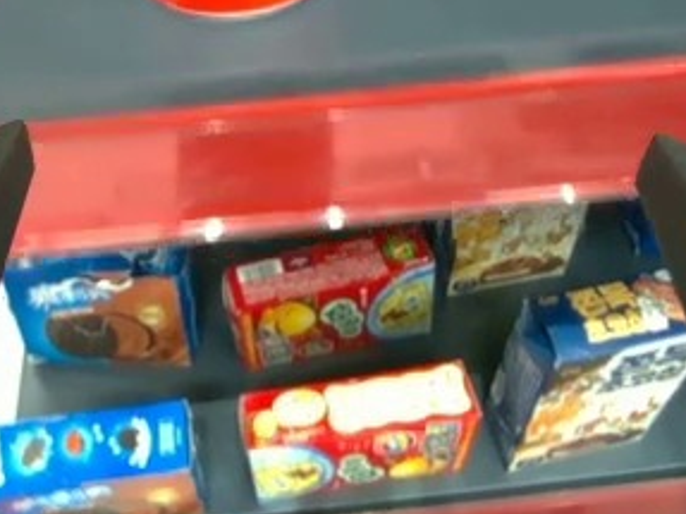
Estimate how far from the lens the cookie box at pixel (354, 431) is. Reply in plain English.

The range from the camera to the cookie box at pixel (354, 431) is 18.5 inches.

